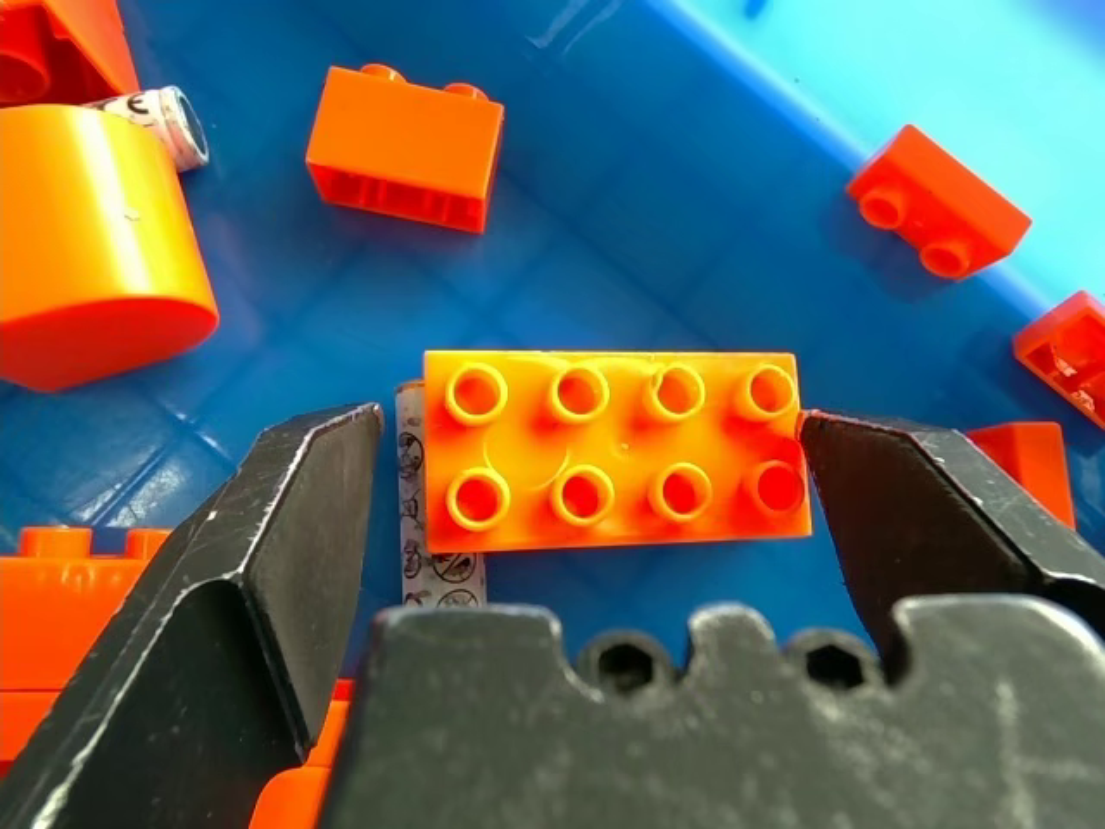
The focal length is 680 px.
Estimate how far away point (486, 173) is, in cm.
11.5
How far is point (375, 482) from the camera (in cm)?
11.8
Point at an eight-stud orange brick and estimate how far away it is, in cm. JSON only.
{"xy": [613, 472], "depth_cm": 10.2}
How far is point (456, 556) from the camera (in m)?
0.11
